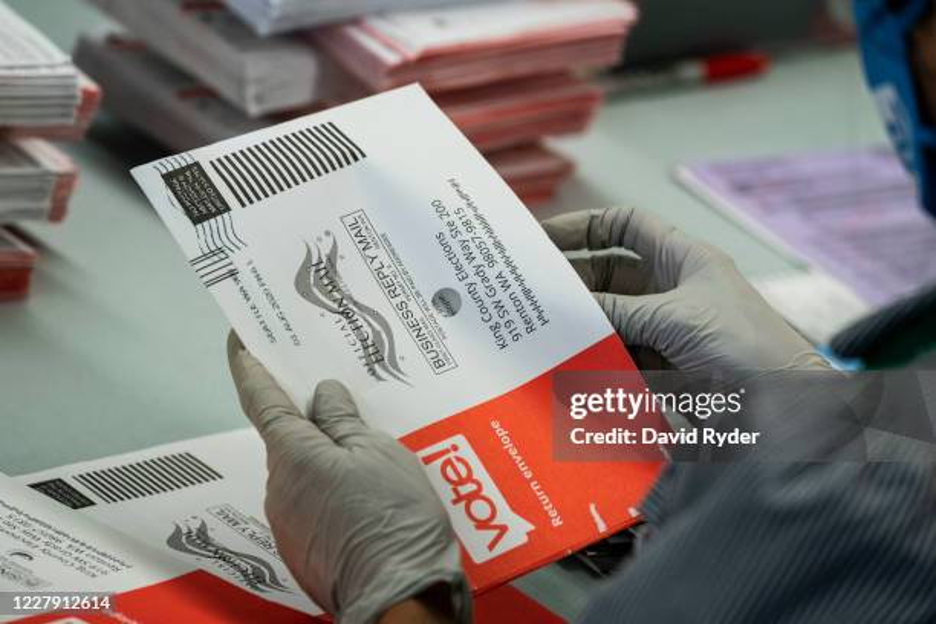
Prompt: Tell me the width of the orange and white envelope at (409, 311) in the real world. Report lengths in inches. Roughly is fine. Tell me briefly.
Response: Probably around 5 inches.

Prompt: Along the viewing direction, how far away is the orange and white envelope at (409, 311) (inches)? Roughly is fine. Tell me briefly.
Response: Roughly 34 inches.

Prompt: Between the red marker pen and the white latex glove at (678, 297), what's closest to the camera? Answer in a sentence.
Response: Pretty sure it's the white latex glove.

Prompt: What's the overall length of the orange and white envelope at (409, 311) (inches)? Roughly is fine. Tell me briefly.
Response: Around 9 inches, longest side.

